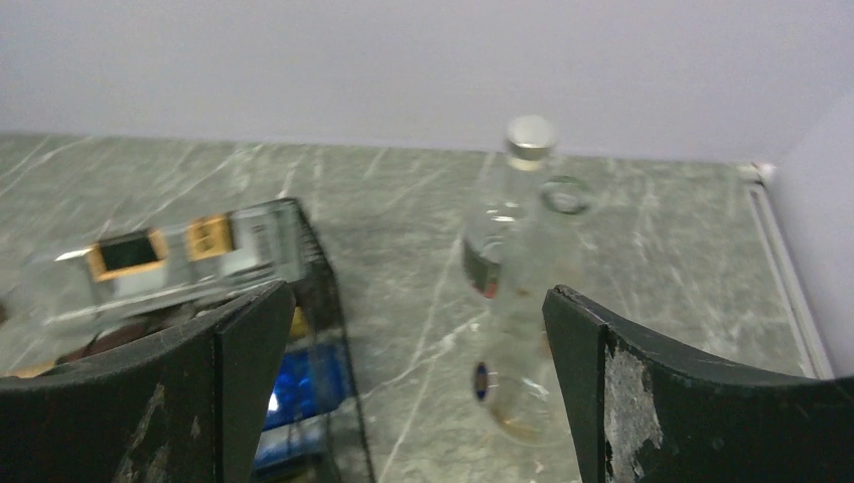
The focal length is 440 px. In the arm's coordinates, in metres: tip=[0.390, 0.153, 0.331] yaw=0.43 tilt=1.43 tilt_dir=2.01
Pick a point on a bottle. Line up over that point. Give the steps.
Bottle: pixel (508, 186)
Going straight down, the gripper lands at: (439, 435)
Error right in the picture ≈ 0.060 m
Error up in the picture ≈ 0.165 m
Picture right, in the arm's axes = (cos(yaw), sin(yaw)) = (cos(0.43), sin(0.43)) = (0.909, 0.417)
Picture up, in the arm's axes = (-sin(yaw), cos(yaw)) = (-0.417, 0.909)
Move = error right * picture right + error up * picture up = 0.060 * (0.909, 0.417) + 0.165 * (-0.417, 0.909) = (-0.014, 0.175) m
Target = tip + move = (0.390, 0.153) + (-0.014, 0.175) = (0.376, 0.328) m
Length of the move = sqrt((-0.014)^2 + 0.175^2) = 0.176 m
Lined up before moving (within 0.02 m)? 0.176 >= 0.02, so no
